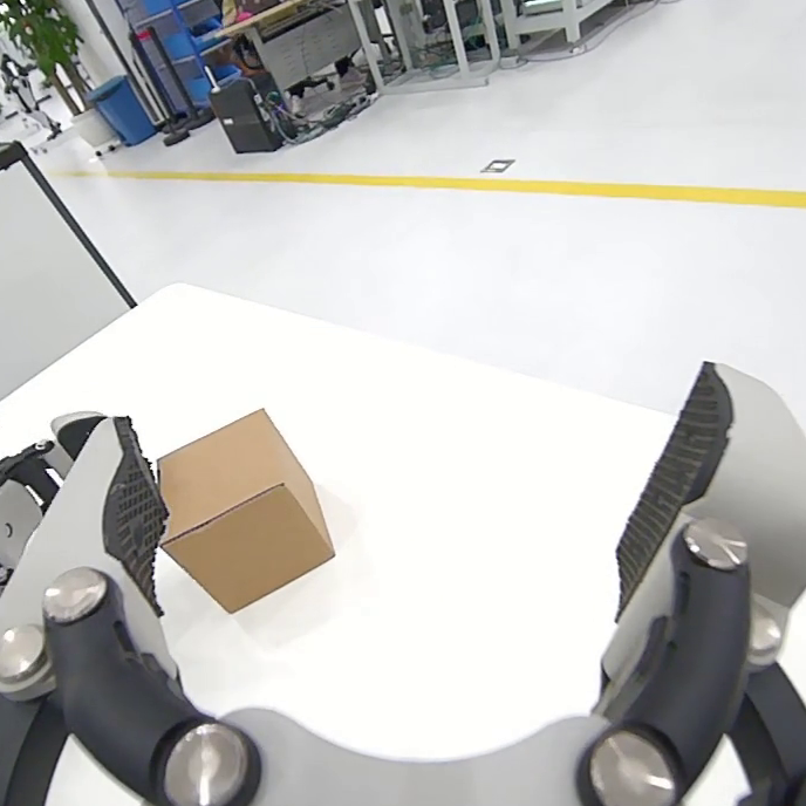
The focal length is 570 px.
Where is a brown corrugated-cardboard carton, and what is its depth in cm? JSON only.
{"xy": [248, 527], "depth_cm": 34.0}
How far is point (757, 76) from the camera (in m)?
2.340
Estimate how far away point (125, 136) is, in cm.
476.0
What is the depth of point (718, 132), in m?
2.071
